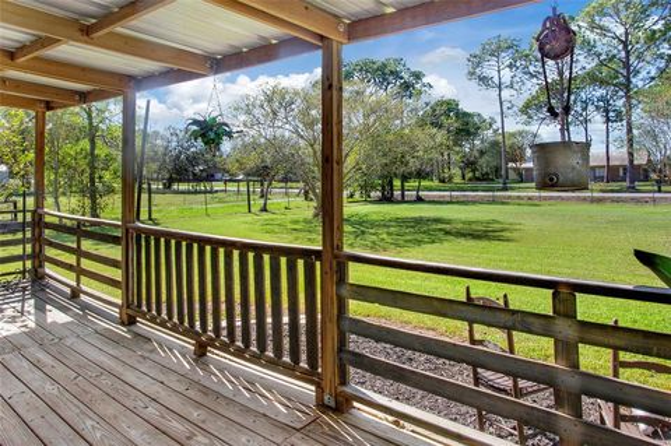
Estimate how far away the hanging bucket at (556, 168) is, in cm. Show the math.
Edge pixels: (533, 165), (589, 165)
Real size ~ 19.3 cm
Apparent size = 589 - 533 = 56 px
Focal length ~ 430 px
Distance from the camera = focal length * real size / apparent size = 430 * 19.3 / 56 = 148.2 cm
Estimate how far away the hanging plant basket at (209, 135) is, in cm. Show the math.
Edge pixels: (190, 119), (222, 144)
Real size ~ 25.3 cm
Apparent size = sqrt((222 - 190)**2 + (144 - 119)**2) = 41 px
Distance from the camera = focal length * real size / apparent size = 430 * 25.3 / 41 = 265.3 cm
